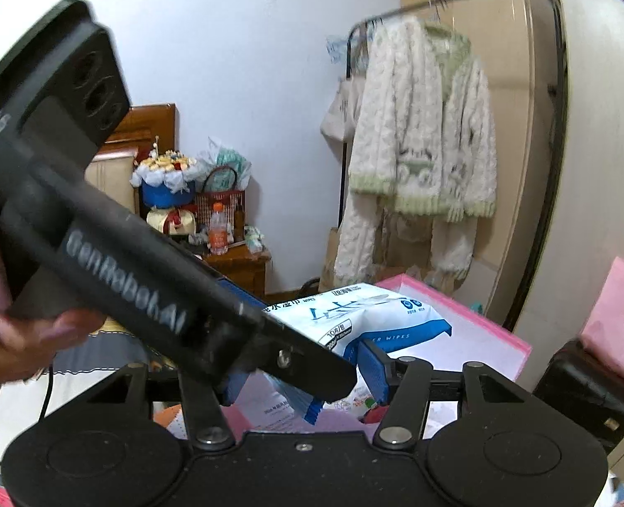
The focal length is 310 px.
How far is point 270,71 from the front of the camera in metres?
1.156

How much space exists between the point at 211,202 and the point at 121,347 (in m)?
0.657

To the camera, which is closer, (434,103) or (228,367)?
(228,367)

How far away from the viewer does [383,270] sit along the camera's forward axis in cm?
123.1

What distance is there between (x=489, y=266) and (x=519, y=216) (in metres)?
0.241

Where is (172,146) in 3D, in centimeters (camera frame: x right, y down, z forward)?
(-54.6, -43.1, 108.3)

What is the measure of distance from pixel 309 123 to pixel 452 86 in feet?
2.287

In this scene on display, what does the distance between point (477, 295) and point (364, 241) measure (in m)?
0.589

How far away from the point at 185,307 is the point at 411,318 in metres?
0.117

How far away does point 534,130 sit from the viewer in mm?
837

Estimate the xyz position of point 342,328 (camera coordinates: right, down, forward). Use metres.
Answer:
(0.013, 0.032, 0.129)

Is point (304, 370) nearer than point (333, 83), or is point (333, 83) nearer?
point (304, 370)

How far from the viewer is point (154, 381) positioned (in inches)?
3.15

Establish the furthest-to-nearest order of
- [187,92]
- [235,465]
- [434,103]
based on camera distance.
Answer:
1. [187,92]
2. [434,103]
3. [235,465]

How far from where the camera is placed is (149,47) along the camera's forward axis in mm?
906

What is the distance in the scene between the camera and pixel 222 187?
1176mm

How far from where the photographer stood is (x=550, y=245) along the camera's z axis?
2.511 ft

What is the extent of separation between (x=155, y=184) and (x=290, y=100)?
2.266ft

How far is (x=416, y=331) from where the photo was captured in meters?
0.153

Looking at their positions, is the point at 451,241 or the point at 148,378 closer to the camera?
the point at 148,378

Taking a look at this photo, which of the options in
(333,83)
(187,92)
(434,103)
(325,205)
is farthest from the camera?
(325,205)

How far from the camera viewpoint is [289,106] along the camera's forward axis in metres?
1.261

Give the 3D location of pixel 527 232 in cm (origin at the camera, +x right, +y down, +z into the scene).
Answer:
(84.3, -9.8, 99.9)
